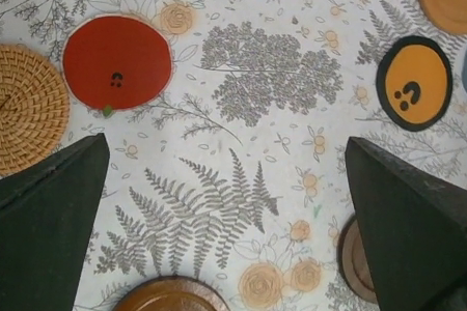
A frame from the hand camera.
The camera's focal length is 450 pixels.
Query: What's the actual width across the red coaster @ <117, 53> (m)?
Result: 0.085 metres.
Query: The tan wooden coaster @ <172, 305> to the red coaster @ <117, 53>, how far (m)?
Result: 0.206 metres.
